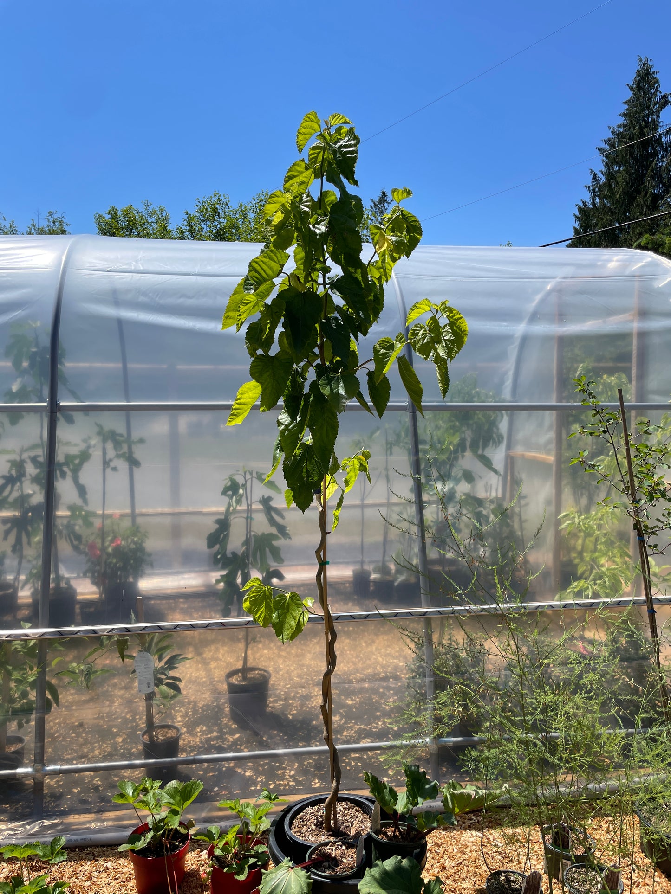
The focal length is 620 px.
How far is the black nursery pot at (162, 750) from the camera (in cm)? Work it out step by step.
Endpoints: (169, 724), (163, 785)
Actual size ~ 30.5 cm
Apparent size = sqrt((169 - 163)**2 + (785 - 724)**2) = 61 px
Depth = focal length * actual size / apparent size = 620 * 30.5 / 61 = 310.0 cm
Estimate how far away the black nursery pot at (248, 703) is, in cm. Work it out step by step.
Endpoints: (248, 667), (248, 729)
Actual size ~ 31.9 cm
Apparent size = 729 - 667 = 62 px
Depth = focal length * actual size / apparent size = 620 * 31.9 / 62 = 319.0 cm
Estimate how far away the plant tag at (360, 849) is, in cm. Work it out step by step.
Endpoints: (360, 835), (358, 866)
Actual size ~ 10.6 cm
Apparent size = sqrt((360 - 358)**2 + (866 - 835)**2) = 31 px
Depth = focal length * actual size / apparent size = 620 * 10.6 / 31 = 212.0 cm
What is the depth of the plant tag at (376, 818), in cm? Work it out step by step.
Endpoints: (376, 801), (375, 832)
Actual size ~ 10.9 cm
Apparent size = sqrt((376 - 375)**2 + (832 - 801)**2) = 31 px
Depth = focal length * actual size / apparent size = 620 * 10.9 / 31 = 218.0 cm
